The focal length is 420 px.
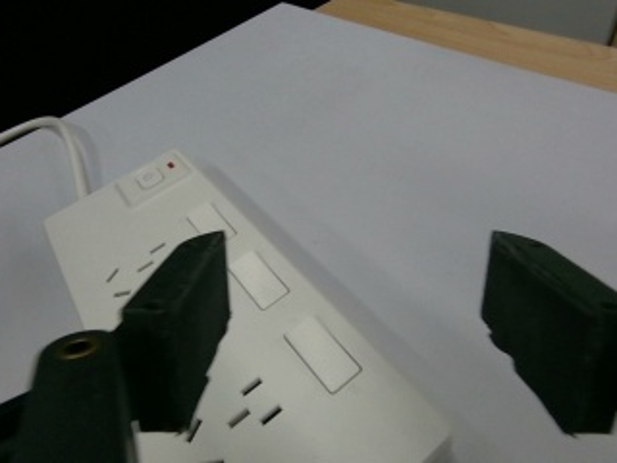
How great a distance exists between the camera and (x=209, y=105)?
1.093 feet

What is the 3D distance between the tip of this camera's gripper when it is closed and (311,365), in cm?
5.4

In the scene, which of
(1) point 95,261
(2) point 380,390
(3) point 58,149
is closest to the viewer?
(2) point 380,390

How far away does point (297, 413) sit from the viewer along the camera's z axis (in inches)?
5.40

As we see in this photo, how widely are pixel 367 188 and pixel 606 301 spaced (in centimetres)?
17.5

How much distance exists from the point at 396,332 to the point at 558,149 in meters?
0.15

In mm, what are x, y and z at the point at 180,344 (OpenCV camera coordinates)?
(-21, 18, 69)

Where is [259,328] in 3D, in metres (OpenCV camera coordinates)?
(-0.019, 0.037, 0.161)

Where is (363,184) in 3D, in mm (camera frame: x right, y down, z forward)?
(32, -27, 240)

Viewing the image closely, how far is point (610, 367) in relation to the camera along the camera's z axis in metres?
0.07

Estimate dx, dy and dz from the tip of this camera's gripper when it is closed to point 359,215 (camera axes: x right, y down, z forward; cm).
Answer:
(1.6, -1.5, 11.3)

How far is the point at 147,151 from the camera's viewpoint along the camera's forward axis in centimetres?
30.4

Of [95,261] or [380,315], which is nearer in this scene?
[380,315]

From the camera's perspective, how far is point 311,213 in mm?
233

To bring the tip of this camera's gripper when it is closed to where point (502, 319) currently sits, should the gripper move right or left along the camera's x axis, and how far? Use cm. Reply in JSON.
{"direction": "right", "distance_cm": 3.1}

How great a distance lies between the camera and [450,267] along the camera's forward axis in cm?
19.3

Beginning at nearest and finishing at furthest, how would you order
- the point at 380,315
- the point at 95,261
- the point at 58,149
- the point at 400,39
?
1. the point at 380,315
2. the point at 95,261
3. the point at 58,149
4. the point at 400,39

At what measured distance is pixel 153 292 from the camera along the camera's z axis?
0.244 feet

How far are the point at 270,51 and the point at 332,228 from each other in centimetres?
22.9

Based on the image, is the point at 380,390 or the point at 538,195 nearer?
the point at 380,390

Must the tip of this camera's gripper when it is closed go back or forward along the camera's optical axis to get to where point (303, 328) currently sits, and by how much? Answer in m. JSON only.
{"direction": "forward", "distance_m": 0.044}

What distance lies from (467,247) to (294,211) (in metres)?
0.09

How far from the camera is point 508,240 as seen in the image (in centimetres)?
9.2

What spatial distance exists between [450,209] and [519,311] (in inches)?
5.39

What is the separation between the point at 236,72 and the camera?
36.1cm

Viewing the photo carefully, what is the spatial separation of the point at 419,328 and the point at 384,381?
43 millimetres

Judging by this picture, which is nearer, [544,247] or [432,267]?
[544,247]
